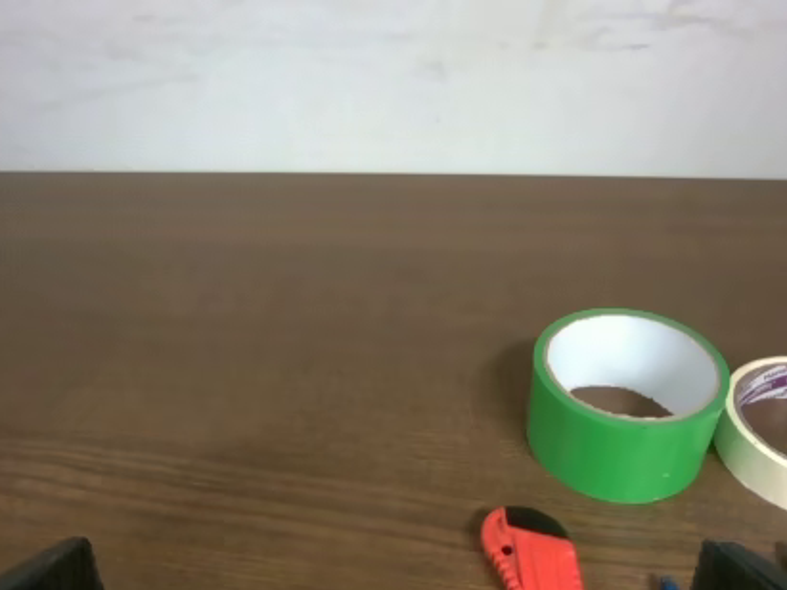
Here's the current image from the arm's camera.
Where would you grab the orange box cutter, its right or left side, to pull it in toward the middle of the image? left
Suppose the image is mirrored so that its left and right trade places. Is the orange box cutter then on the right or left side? left
